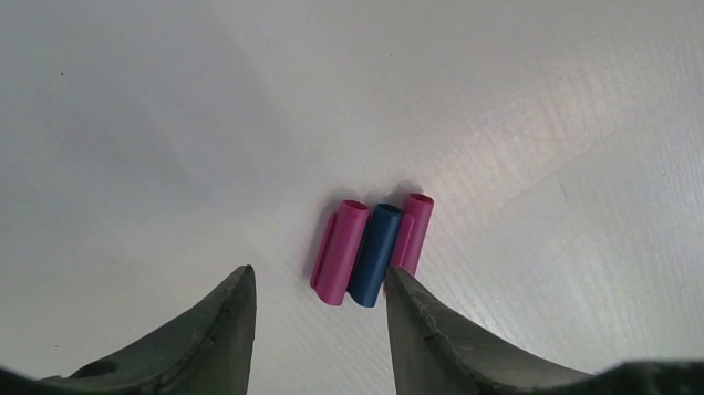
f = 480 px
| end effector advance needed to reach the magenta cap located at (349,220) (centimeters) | 3 |
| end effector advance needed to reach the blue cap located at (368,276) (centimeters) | 2 |
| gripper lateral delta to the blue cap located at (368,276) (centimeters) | right: 2 |
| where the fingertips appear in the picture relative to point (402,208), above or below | below |
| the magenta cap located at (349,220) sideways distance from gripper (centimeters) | right: 1 |
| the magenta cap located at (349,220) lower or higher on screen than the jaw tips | higher |
